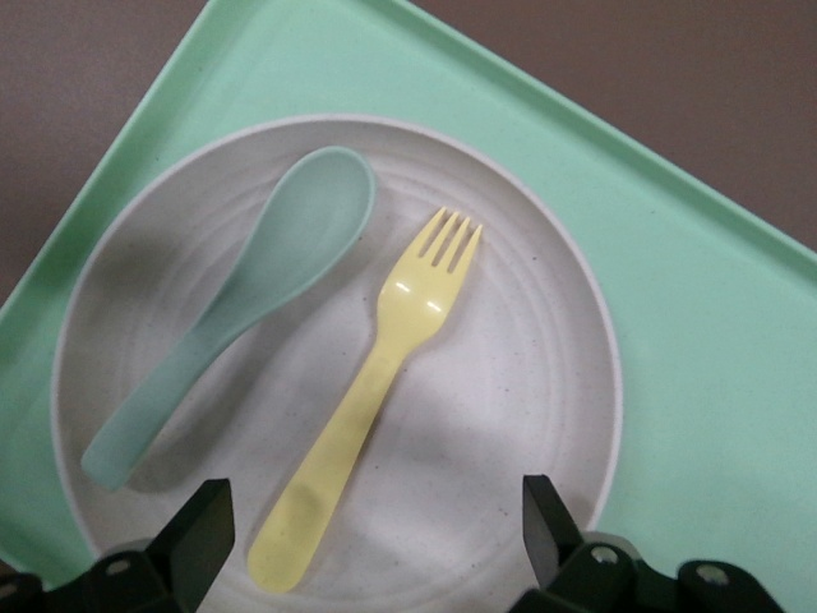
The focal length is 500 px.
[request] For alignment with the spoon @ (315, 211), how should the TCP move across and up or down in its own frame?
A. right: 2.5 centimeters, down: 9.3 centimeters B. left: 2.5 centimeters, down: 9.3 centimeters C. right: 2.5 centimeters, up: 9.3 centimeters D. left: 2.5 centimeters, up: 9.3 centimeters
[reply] D
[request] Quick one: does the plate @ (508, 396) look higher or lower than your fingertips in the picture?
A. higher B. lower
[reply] A
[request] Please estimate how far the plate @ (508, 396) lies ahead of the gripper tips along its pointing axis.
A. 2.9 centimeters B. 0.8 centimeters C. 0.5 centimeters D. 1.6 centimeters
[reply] A
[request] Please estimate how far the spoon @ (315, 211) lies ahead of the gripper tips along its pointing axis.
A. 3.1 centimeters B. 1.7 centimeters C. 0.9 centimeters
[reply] A
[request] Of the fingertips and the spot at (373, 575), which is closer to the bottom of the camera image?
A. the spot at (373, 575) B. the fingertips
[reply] A
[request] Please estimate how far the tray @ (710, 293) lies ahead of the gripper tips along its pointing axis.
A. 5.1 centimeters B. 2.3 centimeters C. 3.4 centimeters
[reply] C
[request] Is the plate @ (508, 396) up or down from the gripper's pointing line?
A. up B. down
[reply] A
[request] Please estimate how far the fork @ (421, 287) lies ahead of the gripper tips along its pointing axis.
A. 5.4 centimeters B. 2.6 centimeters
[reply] B
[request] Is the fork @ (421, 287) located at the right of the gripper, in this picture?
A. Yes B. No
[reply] A
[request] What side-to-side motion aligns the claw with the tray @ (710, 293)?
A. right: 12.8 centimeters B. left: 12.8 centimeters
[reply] A
